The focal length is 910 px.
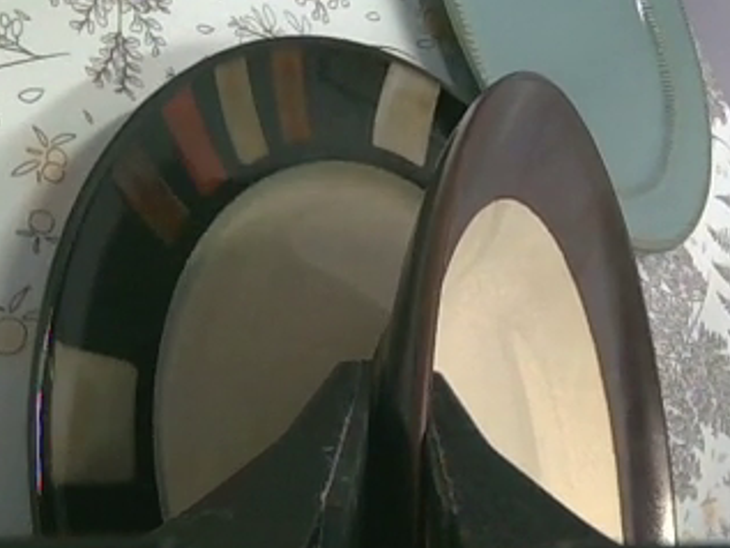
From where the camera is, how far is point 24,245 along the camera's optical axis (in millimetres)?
200

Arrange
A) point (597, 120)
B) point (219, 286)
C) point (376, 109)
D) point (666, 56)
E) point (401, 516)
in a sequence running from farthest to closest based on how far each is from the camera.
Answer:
point (666, 56) > point (597, 120) > point (376, 109) > point (219, 286) > point (401, 516)

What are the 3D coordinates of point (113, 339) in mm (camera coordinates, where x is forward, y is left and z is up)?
(186, 51, -13)

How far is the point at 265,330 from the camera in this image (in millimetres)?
224

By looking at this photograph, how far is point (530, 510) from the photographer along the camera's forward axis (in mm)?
86

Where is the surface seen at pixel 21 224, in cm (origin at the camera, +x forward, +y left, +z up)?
(20.1, 7.5, 1.1)

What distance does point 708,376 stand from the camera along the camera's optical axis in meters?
0.436

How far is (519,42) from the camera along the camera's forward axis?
1.181ft

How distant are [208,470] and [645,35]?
34.8 cm

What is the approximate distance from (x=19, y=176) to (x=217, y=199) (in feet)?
0.146

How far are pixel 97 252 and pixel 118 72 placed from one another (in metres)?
0.066

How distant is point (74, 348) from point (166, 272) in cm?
3.4

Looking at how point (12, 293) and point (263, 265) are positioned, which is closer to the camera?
point (12, 293)

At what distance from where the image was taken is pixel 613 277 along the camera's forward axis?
25.7cm

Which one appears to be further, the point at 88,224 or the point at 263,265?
the point at 263,265

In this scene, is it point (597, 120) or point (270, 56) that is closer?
point (270, 56)

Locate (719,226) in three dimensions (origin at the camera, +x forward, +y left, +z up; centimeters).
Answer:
(49.3, -19.6, 2.6)

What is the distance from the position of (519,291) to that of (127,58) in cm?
11.6

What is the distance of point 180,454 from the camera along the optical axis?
19.9 cm

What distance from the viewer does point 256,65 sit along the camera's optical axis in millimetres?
229

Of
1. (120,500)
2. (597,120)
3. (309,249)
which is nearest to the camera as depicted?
(120,500)

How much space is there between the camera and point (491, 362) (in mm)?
221

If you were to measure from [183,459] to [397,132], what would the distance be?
0.400ft
